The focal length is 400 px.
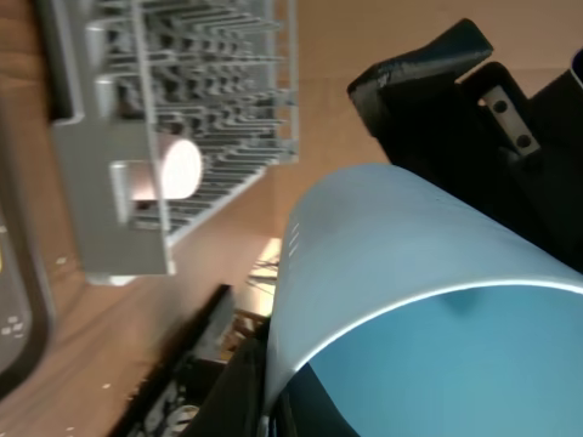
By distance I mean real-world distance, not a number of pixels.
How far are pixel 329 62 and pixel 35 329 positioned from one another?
741 mm

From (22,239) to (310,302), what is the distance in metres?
0.31

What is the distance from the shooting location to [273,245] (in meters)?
1.03

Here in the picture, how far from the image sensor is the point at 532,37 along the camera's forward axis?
2.486 ft

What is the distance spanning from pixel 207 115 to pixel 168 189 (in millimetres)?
274

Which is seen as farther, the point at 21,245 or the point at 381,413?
the point at 21,245

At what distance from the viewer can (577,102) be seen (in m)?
0.17

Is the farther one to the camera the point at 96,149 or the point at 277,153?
the point at 277,153

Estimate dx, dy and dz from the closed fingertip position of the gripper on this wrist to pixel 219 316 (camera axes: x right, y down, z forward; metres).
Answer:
(-0.116, 0.132, 0.570)

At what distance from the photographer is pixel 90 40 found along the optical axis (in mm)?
297

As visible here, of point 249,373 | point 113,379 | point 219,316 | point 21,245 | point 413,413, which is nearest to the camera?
point 249,373

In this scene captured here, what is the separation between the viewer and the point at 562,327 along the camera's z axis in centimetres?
10.4

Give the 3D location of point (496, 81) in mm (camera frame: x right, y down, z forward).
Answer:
(93, -62, 185)

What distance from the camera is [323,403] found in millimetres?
63

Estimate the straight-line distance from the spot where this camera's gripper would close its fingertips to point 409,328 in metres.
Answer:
0.06

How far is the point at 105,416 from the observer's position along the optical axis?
42.3 centimetres

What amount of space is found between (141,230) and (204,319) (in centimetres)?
32.6

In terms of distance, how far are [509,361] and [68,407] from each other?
0.41 meters

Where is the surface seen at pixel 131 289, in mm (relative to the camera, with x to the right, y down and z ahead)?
(-191, 85, 457)

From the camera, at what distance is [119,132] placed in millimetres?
316

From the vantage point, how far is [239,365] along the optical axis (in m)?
0.08

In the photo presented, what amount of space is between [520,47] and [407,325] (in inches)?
32.59

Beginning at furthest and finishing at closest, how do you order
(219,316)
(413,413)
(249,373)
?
(219,316) → (413,413) → (249,373)

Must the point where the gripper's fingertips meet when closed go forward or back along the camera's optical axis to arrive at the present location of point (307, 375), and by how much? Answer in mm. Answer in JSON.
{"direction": "back", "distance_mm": 23}

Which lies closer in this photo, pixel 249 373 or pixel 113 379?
pixel 249 373

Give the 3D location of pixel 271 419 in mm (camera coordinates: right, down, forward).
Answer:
(-4, 38, 74)

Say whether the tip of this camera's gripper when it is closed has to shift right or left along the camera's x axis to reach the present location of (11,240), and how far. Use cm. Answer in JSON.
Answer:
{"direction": "left", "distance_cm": 21.5}
